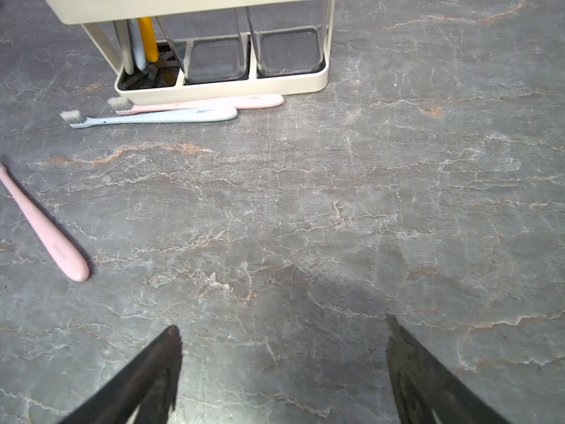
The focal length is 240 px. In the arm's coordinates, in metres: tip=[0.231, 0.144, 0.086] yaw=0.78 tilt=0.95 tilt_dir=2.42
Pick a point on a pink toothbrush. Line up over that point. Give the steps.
Pink toothbrush: pixel (121, 105)
Spot straight below the gripper: (292, 341)
Gap right in the picture ≈ -0.179 m
Gap up in the picture ≈ 0.204 m
Picture right, in the arm's axes = (cos(yaw), sin(yaw)) = (cos(0.78), sin(0.78)) = (0.711, 0.703)
Picture up, in the arm's axes = (-sin(yaw), cos(yaw)) = (-0.703, 0.711)
Move = gap right * picture right + gap up * picture up = -0.179 * (0.711, 0.703) + 0.204 * (-0.703, 0.711) = (-0.271, 0.019) m
Target = tip + move = (0.231, 0.144) + (-0.271, 0.019) = (-0.040, 0.163) m
Distance to move = sqrt((-0.271)^2 + 0.019^2) = 0.272 m
Lined up to begin with (within 0.02 m)? 0.272 >= 0.02, so no
